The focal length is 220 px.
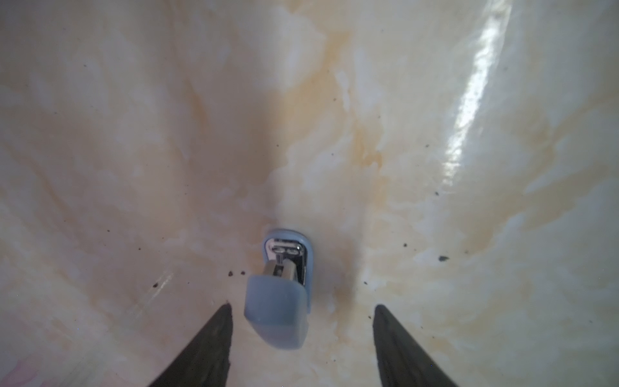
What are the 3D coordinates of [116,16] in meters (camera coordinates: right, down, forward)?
(-0.071, -0.064, 0.083)

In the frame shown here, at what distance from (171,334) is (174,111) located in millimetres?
201

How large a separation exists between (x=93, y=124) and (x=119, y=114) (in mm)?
19

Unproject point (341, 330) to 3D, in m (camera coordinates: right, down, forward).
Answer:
(0.027, 0.086, 0.145)

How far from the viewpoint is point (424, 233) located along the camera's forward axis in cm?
9.8

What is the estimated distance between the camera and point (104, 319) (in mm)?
220

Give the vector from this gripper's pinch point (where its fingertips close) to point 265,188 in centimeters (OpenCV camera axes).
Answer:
(-1.7, -5.3, 1.1)

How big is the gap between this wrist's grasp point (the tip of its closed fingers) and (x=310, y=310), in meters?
0.05

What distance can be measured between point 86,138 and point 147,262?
0.09 meters

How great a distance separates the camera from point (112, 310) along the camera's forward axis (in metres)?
0.21

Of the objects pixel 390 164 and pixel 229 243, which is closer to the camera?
pixel 390 164

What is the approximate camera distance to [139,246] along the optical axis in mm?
149

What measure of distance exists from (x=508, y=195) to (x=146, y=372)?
0.39 m

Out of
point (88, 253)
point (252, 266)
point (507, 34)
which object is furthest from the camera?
point (88, 253)

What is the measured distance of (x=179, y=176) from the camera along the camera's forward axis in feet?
0.37

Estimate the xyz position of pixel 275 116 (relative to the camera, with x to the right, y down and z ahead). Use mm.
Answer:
(-11, -29, 88)

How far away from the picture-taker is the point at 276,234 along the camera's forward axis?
11.4 centimetres

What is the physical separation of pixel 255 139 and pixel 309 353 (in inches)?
6.18

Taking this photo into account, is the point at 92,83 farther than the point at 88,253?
No

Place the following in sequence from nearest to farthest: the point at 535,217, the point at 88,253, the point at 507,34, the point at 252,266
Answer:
the point at 507,34 < the point at 535,217 < the point at 252,266 < the point at 88,253

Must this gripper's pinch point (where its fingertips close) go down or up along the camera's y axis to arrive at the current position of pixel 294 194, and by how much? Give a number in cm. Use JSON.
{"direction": "up", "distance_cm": 5.0}

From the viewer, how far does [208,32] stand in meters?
0.08

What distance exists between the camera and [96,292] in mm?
196

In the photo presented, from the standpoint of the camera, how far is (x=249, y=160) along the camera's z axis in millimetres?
100

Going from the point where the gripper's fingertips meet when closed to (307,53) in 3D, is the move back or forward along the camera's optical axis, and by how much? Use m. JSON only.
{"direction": "back", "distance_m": 0.019}

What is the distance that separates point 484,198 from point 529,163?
0.02 metres

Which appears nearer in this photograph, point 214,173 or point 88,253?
point 214,173
